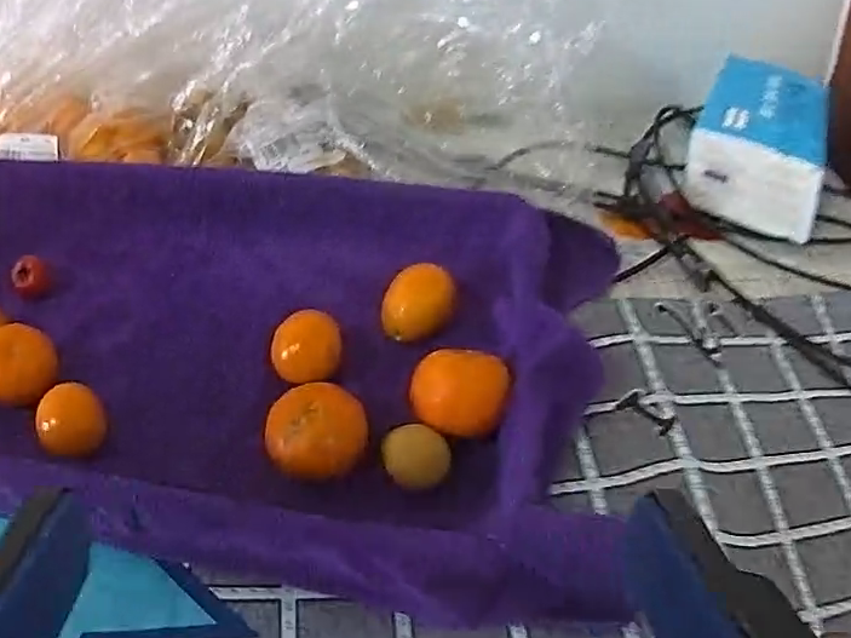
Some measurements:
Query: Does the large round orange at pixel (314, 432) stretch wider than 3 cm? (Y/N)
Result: Y
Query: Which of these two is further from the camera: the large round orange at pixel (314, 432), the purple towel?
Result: the purple towel
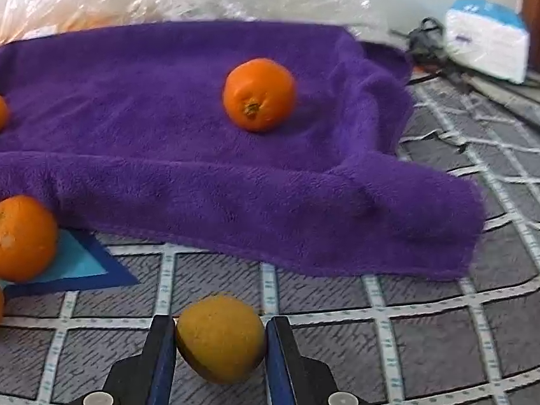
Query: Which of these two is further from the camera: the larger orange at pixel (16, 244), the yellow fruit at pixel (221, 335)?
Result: the larger orange
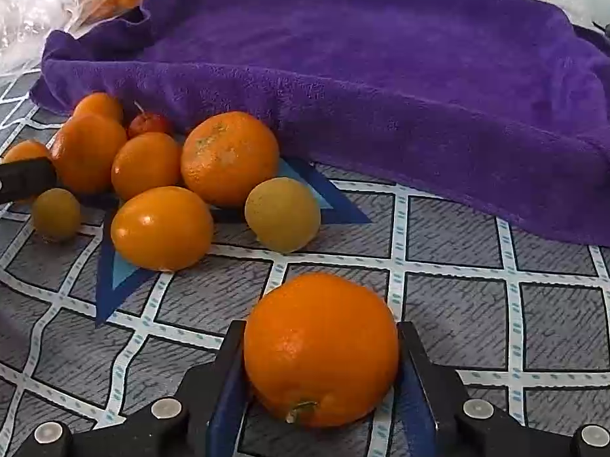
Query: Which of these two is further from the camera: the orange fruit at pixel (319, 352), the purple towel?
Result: the purple towel
